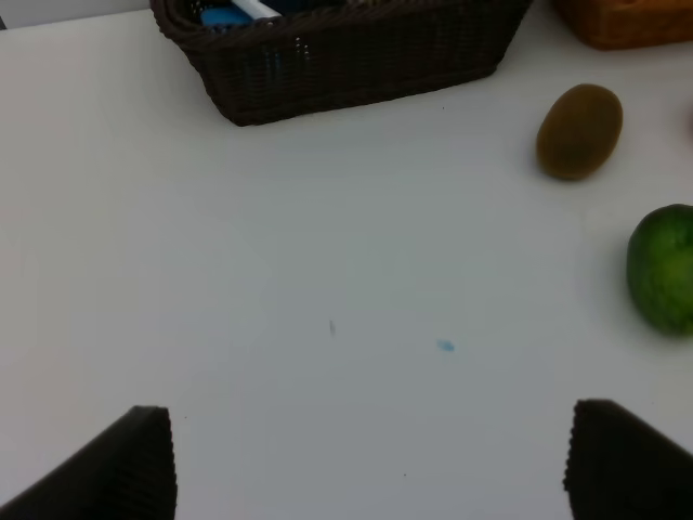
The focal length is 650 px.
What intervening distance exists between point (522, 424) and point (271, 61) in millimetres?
293

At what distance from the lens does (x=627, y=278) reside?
16.30 inches

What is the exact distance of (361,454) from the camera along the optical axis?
0.36 m

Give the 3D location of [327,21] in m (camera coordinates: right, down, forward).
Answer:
(-0.017, -0.162, 0.444)

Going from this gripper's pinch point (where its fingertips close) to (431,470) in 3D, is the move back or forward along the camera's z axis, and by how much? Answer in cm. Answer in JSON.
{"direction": "forward", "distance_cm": 23.6}

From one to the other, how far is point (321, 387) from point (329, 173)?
17.7 centimetres

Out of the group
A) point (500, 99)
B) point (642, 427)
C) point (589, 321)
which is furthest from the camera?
point (500, 99)

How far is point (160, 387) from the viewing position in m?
0.39

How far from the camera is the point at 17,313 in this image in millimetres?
414

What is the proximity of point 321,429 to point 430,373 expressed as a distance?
0.07 metres

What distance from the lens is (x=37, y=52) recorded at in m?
0.58

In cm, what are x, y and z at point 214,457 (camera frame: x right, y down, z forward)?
(-7.5, 10.6, 36.1)

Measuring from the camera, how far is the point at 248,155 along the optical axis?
505 millimetres

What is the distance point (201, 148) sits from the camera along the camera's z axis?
0.51 meters

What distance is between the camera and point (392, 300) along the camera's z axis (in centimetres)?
42.7

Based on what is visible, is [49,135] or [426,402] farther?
[49,135]

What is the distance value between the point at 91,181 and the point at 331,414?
25.4cm

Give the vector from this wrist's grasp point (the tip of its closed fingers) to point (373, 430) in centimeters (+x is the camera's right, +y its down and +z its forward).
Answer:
(0.8, 6.5, 24.9)

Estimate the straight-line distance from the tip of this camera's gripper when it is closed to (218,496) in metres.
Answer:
0.25

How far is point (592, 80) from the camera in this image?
571 mm

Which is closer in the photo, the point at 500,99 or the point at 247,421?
the point at 247,421

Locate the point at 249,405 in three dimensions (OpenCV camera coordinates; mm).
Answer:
(-59, 82, 380)

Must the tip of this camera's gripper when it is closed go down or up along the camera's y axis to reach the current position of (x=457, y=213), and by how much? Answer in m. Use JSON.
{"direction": "up", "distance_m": 0.066}

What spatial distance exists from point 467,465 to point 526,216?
19.4cm

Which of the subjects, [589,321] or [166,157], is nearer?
[589,321]

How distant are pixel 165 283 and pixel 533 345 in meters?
0.24

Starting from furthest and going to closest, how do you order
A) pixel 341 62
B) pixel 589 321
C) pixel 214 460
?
pixel 341 62
pixel 589 321
pixel 214 460
